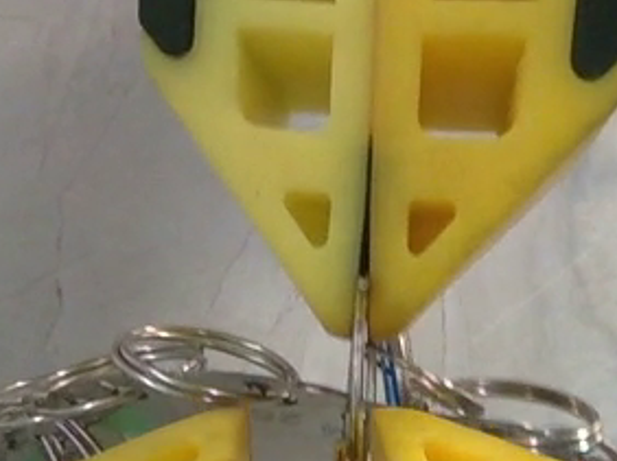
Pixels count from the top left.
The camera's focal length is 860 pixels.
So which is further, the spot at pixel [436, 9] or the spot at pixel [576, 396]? Comparing the spot at pixel [436, 9] with the spot at pixel [576, 396], the object at greater depth is the spot at pixel [576, 396].
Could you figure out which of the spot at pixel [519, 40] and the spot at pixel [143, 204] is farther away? Of the two, the spot at pixel [519, 40] and the spot at pixel [143, 204], the farther is the spot at pixel [143, 204].
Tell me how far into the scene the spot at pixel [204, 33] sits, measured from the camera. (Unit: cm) The picture puts the spot at pixel [204, 33] at a depth of 8.8 cm.
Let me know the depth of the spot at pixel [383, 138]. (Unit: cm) Looking through the camera, the spot at pixel [383, 138] is about 8.7 cm away.
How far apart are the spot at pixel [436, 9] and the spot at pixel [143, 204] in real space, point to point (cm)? The direct distance between the spot at pixel [436, 9] and the spot at pixel [143, 204] works out to 27.3 cm.
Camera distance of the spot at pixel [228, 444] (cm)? The spot at pixel [228, 444] sits 8.4 cm from the camera.
